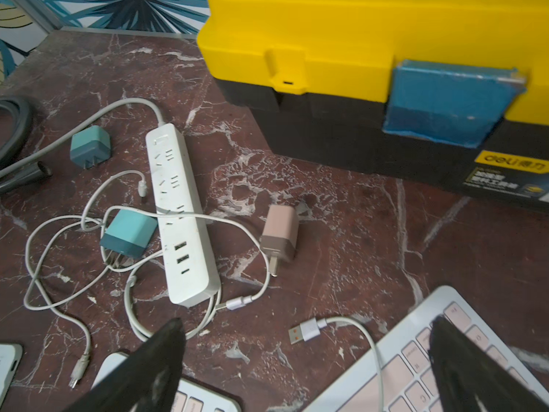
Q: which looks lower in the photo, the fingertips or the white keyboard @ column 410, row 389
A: The white keyboard @ column 410, row 389
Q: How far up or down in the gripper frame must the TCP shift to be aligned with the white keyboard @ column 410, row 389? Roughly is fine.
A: 0.14 meters down
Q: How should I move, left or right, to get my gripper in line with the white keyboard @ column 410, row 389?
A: Right
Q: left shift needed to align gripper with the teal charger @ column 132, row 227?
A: Yes
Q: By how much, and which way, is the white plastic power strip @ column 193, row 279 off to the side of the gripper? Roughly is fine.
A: 0.11 meters left
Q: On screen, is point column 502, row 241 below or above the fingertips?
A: Above
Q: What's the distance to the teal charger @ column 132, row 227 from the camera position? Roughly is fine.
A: ~0.28 meters
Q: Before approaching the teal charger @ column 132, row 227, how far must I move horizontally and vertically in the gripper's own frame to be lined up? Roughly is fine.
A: 0.20 meters left, 0.07 meters down
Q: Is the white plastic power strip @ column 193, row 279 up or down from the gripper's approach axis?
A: Down
